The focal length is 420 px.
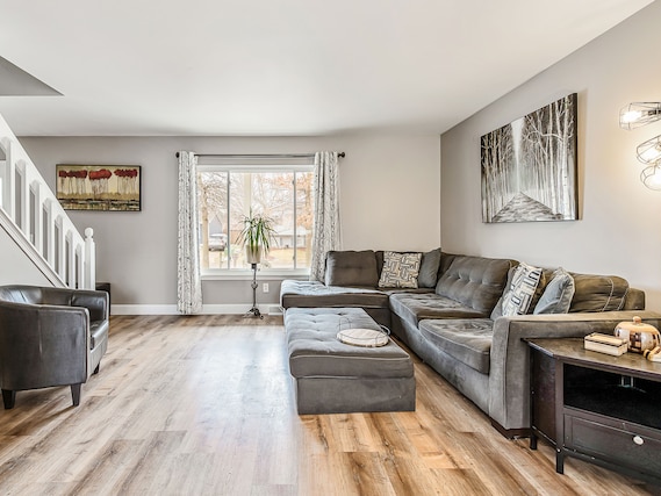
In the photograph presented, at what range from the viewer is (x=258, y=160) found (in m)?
5.71

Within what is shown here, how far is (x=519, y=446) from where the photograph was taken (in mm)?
2280

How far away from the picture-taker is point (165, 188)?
564cm

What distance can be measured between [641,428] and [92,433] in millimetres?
2751

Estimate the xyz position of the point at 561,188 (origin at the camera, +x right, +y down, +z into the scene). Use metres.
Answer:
(1.73, -0.44, 3.19)

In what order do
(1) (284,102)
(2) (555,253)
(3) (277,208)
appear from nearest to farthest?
(2) (555,253) < (1) (284,102) < (3) (277,208)

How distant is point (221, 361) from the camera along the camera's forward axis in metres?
3.66

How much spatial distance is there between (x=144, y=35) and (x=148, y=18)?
0.25m

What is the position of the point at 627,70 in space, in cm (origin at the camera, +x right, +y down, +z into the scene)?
(185, -111, 266)

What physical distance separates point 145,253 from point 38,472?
401 cm

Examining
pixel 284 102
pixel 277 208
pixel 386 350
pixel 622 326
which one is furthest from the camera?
pixel 277 208

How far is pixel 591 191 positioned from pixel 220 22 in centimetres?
272

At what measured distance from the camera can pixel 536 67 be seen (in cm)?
341

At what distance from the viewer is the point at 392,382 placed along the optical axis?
8.82 feet

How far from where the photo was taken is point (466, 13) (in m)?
2.52

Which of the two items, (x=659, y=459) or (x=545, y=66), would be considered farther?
(x=545, y=66)

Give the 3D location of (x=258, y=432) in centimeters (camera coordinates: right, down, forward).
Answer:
(-41, 106, 237)

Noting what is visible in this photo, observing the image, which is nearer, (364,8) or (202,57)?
(364,8)

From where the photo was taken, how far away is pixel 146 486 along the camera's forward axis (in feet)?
6.05

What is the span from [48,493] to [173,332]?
299 cm

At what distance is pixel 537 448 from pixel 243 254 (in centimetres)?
439

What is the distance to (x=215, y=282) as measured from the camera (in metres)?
5.75

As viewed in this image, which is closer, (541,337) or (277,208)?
(541,337)
